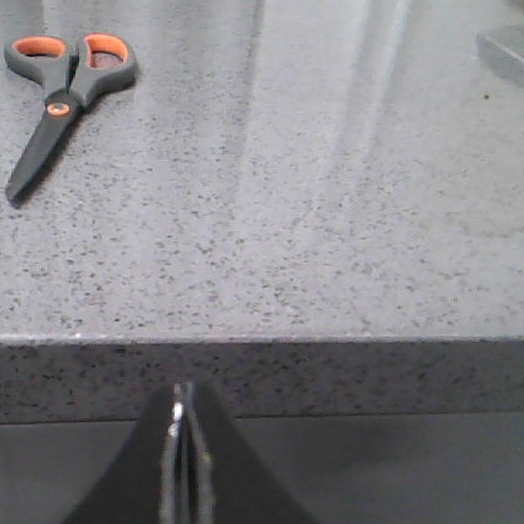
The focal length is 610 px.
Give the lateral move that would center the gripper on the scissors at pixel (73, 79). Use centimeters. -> left by 5.9
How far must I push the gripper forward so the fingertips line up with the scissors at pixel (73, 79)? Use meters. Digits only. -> 0.268
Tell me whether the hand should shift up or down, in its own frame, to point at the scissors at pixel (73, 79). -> up
